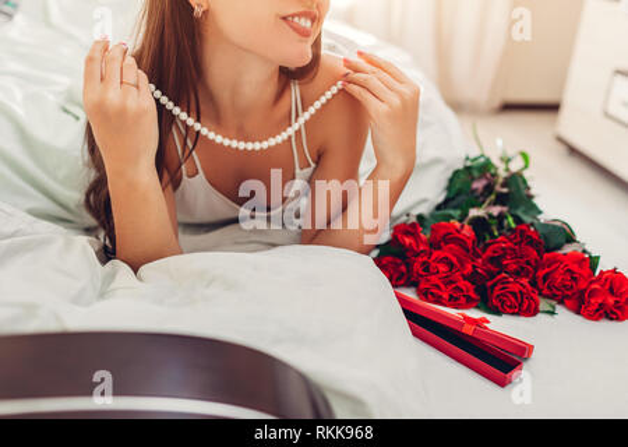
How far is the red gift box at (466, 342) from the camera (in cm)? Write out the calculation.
Edge pixels: (394, 293), (531, 355)
Physical size ≈ 23.8 cm
Size in pixels = √((531 - 394)² + (355 - 293)²) = 150 px
Focal length ≈ 520 px
Depth = focal length · physical size / size in pixels = 520 · 23.8 / 150 = 82.5 cm
